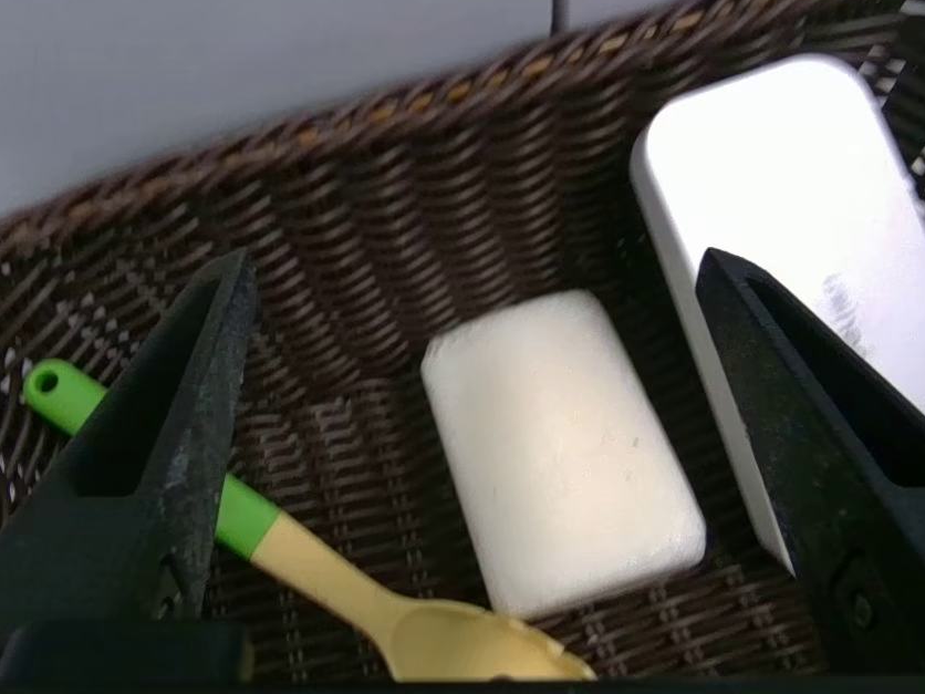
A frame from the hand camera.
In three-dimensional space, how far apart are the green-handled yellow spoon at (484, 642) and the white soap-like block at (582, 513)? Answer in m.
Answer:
0.043 m
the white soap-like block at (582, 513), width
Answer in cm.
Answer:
6.3 cm
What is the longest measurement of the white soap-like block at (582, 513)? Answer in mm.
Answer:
90 mm
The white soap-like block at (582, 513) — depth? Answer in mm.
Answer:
196 mm
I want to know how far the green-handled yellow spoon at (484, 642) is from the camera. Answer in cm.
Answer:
18.6 cm
